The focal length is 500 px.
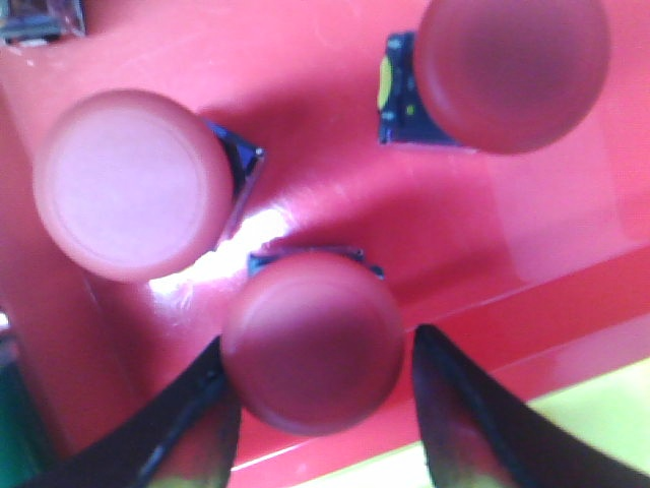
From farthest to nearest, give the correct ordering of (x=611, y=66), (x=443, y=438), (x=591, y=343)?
1. (x=611, y=66)
2. (x=591, y=343)
3. (x=443, y=438)

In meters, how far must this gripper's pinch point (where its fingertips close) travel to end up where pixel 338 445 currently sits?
0.053

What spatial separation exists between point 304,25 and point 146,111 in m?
0.091

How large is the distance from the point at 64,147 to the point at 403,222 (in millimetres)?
113

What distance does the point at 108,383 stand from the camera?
16.6cm

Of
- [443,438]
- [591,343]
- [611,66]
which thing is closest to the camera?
[443,438]

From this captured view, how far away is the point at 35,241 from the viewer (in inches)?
6.38

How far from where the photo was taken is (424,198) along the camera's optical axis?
17.7 centimetres

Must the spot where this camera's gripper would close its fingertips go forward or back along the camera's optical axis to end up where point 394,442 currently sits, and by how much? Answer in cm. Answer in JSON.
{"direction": "forward", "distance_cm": 4.0}

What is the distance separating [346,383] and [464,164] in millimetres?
106

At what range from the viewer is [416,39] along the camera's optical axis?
0.102m

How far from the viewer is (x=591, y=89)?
0.328 ft

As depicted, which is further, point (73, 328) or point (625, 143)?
point (625, 143)

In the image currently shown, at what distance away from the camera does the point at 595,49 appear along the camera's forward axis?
0.099 meters

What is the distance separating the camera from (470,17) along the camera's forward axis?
9.6cm

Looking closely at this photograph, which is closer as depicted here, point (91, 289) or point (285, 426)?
point (285, 426)

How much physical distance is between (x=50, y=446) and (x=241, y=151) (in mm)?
93

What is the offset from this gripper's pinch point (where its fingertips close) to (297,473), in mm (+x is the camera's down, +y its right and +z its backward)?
(43, -11, -40)

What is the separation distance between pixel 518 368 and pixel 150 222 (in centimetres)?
11.8

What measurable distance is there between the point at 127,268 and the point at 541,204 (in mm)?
142

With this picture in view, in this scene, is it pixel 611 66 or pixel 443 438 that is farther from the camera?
pixel 611 66

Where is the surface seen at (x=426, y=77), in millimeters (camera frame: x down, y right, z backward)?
(-31, 21, -100)

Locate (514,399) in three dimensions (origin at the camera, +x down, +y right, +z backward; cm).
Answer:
(2.7, 3.2, -8.2)

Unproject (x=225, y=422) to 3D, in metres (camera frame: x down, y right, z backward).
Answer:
(0.037, -0.018, -0.097)

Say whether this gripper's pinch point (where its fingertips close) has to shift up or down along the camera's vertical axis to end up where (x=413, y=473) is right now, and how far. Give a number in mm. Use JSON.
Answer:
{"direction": "down", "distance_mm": 57}

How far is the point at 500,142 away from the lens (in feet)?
0.330

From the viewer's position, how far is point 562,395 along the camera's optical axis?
190 mm
